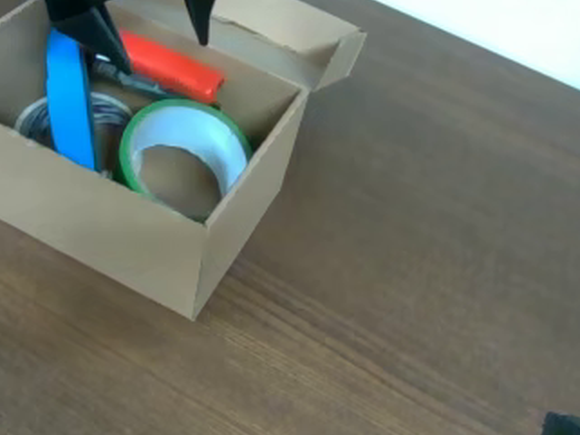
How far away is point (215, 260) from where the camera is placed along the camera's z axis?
354mm

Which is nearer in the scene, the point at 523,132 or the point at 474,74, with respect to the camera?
the point at 523,132

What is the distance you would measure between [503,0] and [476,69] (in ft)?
0.24

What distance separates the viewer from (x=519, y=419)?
38.0 cm

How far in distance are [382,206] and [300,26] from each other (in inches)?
6.69

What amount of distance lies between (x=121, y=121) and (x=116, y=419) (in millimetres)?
206

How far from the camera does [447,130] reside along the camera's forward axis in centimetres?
54.2

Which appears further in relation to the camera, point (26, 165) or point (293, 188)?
point (293, 188)

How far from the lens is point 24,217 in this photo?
0.37 meters

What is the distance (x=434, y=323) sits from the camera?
41.1cm

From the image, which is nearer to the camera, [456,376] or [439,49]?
[456,376]

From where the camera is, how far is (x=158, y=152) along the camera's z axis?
1.362ft

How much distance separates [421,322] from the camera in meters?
0.41

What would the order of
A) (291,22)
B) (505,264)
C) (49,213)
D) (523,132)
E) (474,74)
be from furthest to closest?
(474,74) → (523,132) → (291,22) → (505,264) → (49,213)

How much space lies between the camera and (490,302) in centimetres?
43.3

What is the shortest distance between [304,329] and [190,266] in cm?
9.7

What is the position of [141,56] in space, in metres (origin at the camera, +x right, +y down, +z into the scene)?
(-0.101, -0.109, 0.394)

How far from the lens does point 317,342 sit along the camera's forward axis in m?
0.38

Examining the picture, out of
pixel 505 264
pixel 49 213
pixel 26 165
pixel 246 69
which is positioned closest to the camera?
pixel 26 165

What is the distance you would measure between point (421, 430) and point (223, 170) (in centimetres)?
20.9

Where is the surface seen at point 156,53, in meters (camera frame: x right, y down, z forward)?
(-0.091, -0.112, 0.396)

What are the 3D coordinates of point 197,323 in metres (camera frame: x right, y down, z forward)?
(-0.059, 0.069, 0.374)
